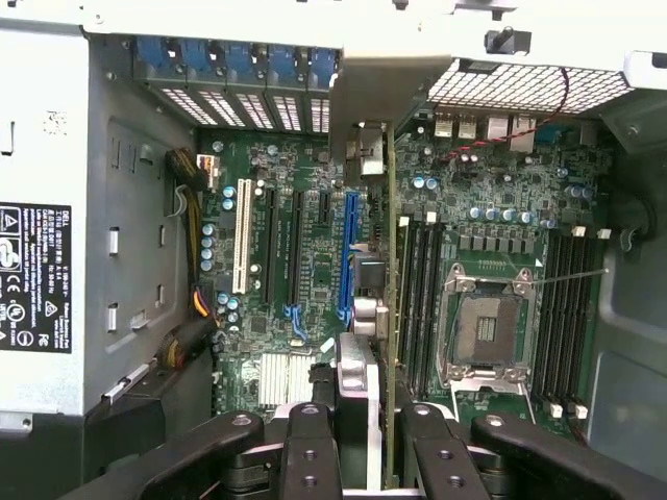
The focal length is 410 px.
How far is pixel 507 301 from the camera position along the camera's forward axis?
329 millimetres

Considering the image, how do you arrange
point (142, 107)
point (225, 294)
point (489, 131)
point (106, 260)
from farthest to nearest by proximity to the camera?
point (225, 294) > point (489, 131) > point (142, 107) > point (106, 260)

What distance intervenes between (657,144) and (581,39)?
0.433 feet

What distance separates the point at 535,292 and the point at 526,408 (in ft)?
0.32

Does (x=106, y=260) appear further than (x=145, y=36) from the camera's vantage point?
Yes

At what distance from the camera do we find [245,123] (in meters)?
0.29

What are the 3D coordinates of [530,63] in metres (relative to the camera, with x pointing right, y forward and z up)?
(0.084, 0.171, 0.081)

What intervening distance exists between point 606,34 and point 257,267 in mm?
250

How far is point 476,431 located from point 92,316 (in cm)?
16.8

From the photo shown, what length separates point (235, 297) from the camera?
321mm

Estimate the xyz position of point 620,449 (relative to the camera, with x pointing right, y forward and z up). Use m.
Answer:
(0.215, 0.303, -0.145)

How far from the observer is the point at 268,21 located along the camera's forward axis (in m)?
0.17

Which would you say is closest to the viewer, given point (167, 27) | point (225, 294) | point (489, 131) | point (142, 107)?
point (167, 27)

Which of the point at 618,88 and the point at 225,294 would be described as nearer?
the point at 618,88

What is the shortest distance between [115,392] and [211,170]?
0.521ft

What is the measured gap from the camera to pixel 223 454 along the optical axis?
0.09m

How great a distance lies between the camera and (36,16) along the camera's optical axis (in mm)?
164

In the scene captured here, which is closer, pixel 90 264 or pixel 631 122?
pixel 90 264

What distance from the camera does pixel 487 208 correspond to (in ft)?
1.06

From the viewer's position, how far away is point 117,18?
0.16m

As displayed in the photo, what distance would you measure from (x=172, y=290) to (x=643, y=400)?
0.34 meters

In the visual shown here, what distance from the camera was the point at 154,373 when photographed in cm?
24.3

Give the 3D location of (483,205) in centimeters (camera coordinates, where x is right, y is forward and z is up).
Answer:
(11.9, 32.4, 3.9)
